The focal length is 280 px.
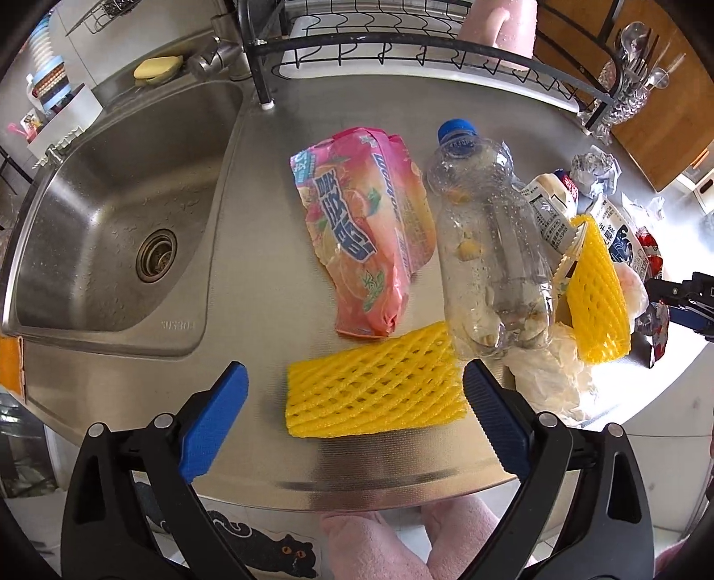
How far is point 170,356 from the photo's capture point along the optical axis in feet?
0.502

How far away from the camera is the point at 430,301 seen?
0.535ft

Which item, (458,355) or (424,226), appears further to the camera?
(424,226)

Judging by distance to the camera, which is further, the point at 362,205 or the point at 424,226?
the point at 424,226

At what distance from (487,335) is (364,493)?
114mm

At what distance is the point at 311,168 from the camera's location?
0.580ft

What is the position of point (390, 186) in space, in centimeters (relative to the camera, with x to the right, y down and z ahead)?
(2.0, -6.0, 15.6)

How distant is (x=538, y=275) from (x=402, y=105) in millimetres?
204

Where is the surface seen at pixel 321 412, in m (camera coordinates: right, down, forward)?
(-0.017, 0.059, 0.120)

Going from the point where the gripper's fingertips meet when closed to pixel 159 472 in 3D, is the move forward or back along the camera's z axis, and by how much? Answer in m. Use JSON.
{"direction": "back", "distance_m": 0.086}

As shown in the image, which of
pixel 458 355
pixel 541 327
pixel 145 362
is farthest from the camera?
pixel 145 362

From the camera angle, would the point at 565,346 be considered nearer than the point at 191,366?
Yes

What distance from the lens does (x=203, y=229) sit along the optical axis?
430mm

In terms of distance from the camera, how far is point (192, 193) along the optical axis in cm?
45.3

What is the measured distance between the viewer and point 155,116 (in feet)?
0.987

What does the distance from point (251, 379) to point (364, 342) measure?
0.072 m

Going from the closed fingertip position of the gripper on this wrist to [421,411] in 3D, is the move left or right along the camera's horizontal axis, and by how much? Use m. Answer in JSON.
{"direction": "right", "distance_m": 0.031}

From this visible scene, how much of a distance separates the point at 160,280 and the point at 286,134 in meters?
0.385

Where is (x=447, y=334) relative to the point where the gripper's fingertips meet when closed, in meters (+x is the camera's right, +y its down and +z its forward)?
(0.046, -0.010, 0.004)

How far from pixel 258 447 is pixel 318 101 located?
288 mm

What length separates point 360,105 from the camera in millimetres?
217

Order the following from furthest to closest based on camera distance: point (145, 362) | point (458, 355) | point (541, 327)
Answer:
point (145, 362)
point (458, 355)
point (541, 327)

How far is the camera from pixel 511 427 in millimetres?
70

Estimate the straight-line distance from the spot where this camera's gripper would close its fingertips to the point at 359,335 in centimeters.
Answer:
1.7

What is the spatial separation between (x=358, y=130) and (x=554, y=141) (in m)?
0.226

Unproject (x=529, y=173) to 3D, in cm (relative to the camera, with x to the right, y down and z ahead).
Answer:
(15.4, -10.2, 19.7)

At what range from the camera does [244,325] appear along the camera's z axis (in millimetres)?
159
